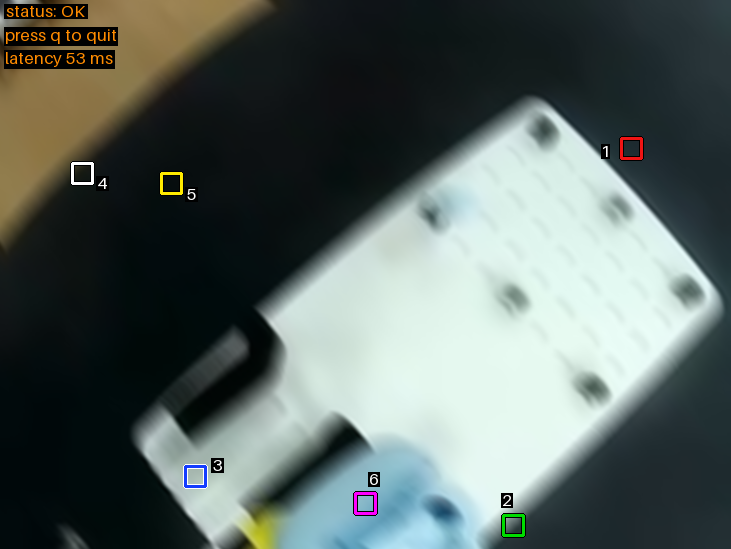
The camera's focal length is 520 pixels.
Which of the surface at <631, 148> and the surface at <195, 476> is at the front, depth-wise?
The surface at <195, 476>, it seems.

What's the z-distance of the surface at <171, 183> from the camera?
It's about 30 centimetres away.

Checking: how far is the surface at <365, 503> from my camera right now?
Around 12 centimetres.

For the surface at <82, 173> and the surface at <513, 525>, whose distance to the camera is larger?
It would be the surface at <82, 173>.

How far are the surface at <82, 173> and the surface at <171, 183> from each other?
It's about 8 centimetres.

